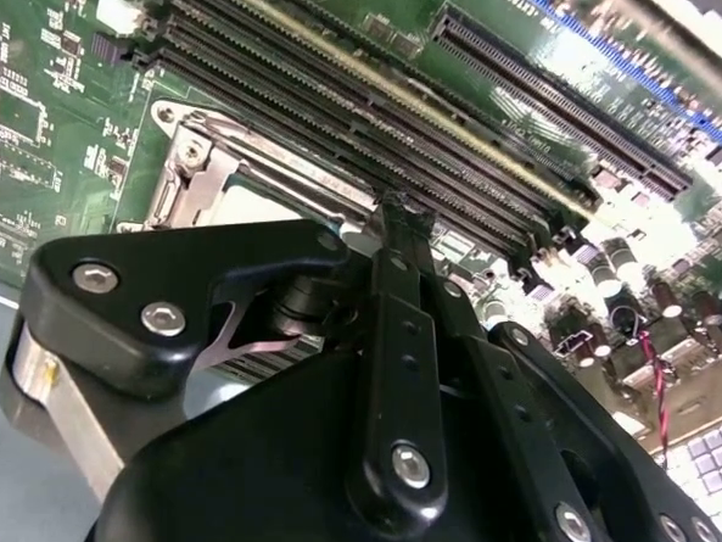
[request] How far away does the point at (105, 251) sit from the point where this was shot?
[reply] 7.8 cm
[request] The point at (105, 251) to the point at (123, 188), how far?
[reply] 11.0 cm
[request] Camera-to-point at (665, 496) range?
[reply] 8.3 cm
